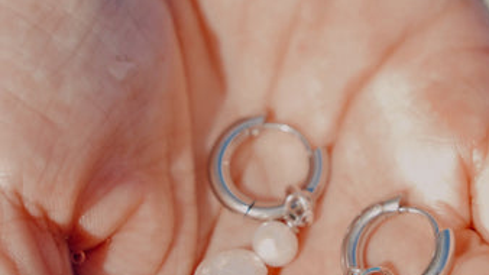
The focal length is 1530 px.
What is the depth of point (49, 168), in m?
0.188
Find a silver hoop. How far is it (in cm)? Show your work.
Pixel: (294, 194)
Edge pixels: (213, 149), (316, 199)
Size in pixels = sqrt((316 - 213)^2 + (199 - 149)^2) = 114 px
Physical size ≈ 1.6 cm
Distance = focal length * physical size / size in pixels = 1530 * 1.6 / 114 = 21.5 cm
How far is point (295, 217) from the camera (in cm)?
21.1
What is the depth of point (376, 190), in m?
0.213
